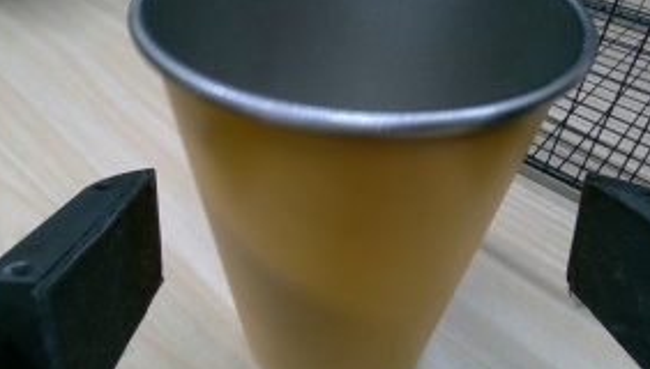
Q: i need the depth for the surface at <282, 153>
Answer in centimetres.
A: That's 7.1 cm.
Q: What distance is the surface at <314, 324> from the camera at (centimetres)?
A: The camera is 10.9 cm from the surface at <314, 324>.
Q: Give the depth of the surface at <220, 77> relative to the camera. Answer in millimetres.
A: Around 122 mm.
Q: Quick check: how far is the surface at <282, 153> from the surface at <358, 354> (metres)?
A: Best guess: 0.067 m.
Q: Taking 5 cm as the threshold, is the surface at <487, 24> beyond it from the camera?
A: Yes.
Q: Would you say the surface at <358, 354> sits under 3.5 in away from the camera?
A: No.
